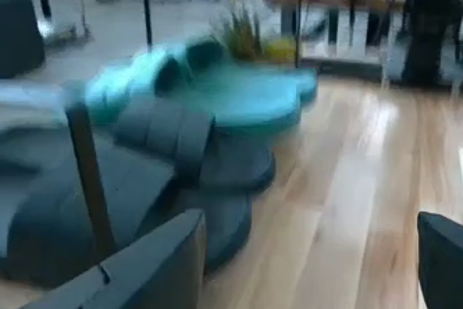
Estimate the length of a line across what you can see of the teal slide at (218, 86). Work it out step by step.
True span: about 23.2 cm
Opposite edges: (95, 78), (315, 93)
Span in pixels = sqrt((315 - 95)^2 + (93 - 78)^2) = 221 px
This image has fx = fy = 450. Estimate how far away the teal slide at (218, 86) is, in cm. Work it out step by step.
Distance from the camera = focal length * true span / span in pixels = 450 * 23.2 / 221 = 47.2 cm
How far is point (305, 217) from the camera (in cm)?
41.3
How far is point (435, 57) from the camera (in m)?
0.718
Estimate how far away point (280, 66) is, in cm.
64.0
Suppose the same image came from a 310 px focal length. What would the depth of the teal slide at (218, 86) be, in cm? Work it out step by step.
Distance from the camera = focal length * true span / span in pixels = 310 * 23.2 / 221 = 32.5 cm
